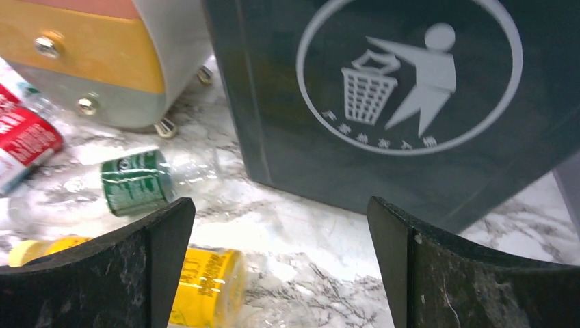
Compared with panning left, does panning the camera right carry less or more chance of the green label located at (x=131, y=179) blocking the middle of the view?

Less.

Which way should the gripper drift, left or right, to bump into the green label located at (x=131, y=179)?

Left.

Would shifting the gripper to the right, as the camera sees it, shrink its sideways misalignment with the yellow bottle located at (x=210, y=294)?

No.

